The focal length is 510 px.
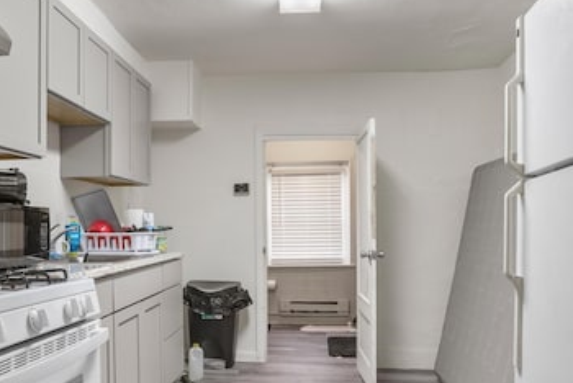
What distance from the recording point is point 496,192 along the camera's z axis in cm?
352

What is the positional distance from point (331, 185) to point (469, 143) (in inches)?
77.8

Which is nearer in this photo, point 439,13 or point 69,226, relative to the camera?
point 69,226

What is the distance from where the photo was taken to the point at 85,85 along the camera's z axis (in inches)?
104

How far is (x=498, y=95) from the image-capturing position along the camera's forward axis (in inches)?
169

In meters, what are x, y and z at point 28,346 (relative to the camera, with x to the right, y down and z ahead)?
(-0.66, 0.40, 1.23)

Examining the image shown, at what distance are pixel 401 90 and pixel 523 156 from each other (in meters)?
2.88

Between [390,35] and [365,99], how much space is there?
2.71 ft

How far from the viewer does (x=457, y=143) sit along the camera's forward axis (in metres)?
4.27

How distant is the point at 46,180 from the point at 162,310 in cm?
102

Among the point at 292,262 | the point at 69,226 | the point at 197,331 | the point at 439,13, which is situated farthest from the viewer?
the point at 292,262

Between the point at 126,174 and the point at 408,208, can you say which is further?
the point at 408,208

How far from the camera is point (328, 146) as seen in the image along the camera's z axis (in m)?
5.93

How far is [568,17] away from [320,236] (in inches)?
189

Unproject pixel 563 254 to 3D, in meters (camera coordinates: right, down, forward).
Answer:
(0.64, 0.15, 1.24)

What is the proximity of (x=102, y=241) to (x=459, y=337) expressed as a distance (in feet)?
8.04

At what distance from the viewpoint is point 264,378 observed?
3.72m

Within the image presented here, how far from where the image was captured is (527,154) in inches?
59.3

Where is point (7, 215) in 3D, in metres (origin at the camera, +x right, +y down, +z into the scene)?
(-1.09, 0.09, 1.92)

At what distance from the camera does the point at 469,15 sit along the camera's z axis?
130 inches

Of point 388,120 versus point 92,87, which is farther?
point 388,120

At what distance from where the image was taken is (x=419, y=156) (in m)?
4.27

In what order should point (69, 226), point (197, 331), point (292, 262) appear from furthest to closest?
point (292, 262) → point (197, 331) → point (69, 226)
